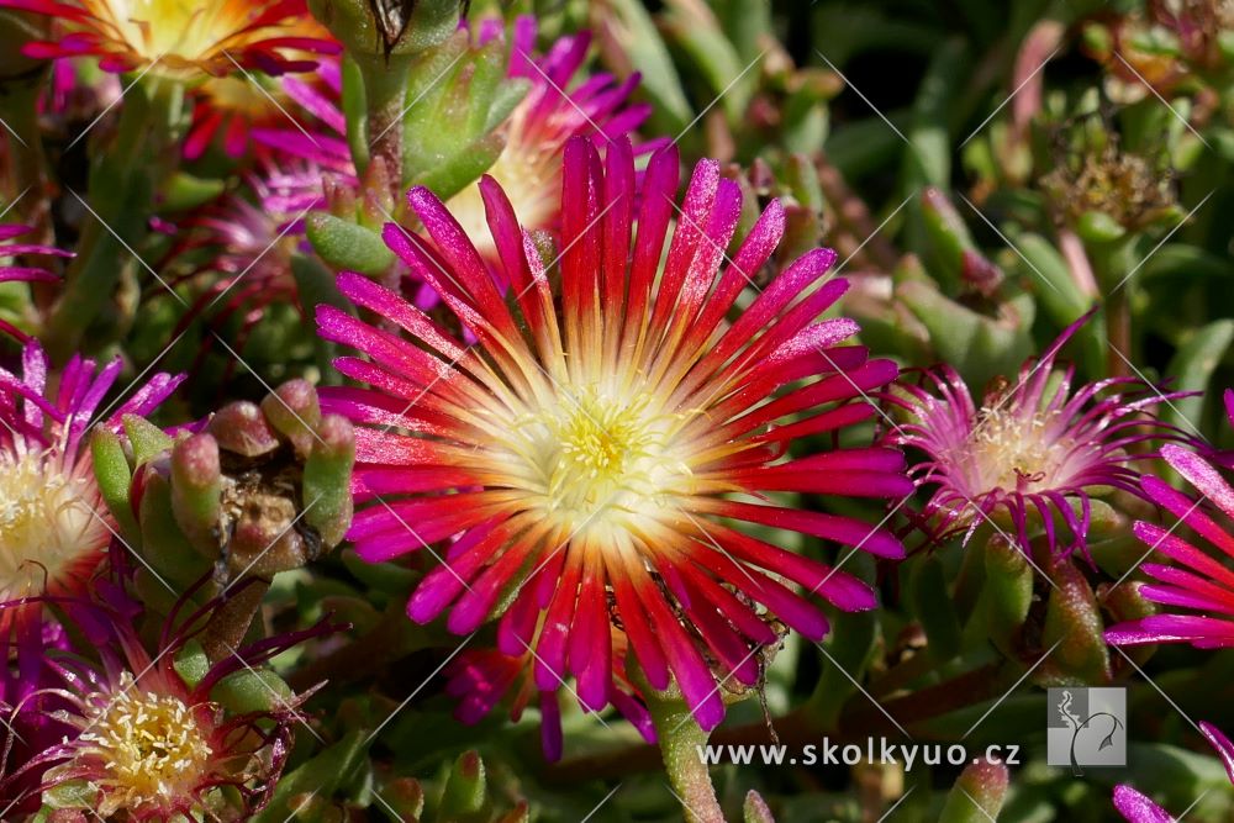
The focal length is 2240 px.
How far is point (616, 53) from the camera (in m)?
0.233
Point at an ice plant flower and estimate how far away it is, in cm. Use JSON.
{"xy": [613, 428], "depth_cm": 17.2}
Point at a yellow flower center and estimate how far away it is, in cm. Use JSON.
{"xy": [600, 459], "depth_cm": 16.9}
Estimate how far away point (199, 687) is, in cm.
15.3
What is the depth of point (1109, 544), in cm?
16.7
